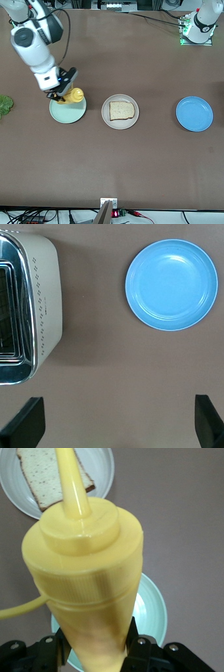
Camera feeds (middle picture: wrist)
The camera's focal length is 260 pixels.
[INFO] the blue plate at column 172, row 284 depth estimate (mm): 561
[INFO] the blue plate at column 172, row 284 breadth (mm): 200
